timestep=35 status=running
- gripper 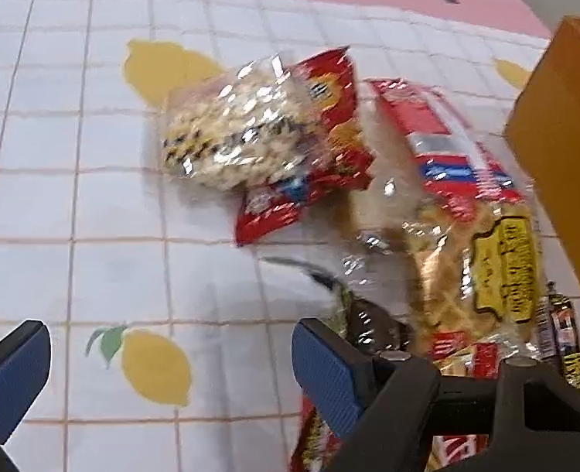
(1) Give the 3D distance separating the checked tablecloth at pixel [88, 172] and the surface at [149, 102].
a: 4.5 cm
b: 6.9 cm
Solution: b
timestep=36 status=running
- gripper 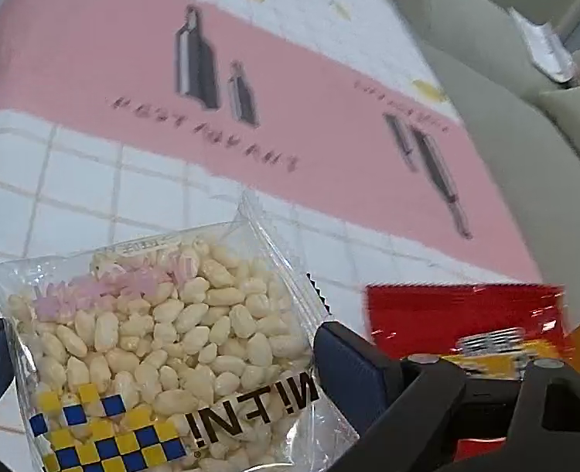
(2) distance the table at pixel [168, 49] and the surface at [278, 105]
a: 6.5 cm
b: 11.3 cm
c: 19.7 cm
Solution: b
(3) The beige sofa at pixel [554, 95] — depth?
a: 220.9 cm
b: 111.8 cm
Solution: b
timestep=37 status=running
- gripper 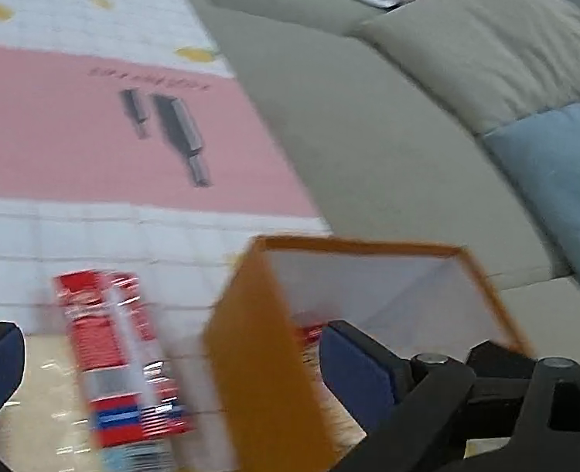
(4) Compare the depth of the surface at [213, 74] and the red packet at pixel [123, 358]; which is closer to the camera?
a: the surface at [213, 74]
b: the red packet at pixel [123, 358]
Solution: b
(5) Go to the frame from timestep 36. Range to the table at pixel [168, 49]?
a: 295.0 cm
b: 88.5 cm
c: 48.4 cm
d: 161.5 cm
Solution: c
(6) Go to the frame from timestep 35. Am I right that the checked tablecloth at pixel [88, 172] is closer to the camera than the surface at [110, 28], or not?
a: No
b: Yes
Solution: b
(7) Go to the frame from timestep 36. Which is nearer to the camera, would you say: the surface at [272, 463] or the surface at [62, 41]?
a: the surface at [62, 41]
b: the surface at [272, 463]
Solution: b
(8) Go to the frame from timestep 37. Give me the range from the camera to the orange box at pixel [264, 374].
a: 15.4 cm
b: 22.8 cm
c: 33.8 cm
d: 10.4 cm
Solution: c
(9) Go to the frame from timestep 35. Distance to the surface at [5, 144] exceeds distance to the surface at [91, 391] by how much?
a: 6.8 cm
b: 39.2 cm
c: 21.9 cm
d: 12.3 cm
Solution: a
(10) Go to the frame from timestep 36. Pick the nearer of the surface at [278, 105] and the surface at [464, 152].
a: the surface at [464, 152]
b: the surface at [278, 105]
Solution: b
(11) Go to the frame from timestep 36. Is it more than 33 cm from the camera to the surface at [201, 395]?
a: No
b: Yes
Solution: a
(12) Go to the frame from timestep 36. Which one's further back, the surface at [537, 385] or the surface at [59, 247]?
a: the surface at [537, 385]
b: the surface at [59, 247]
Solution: b
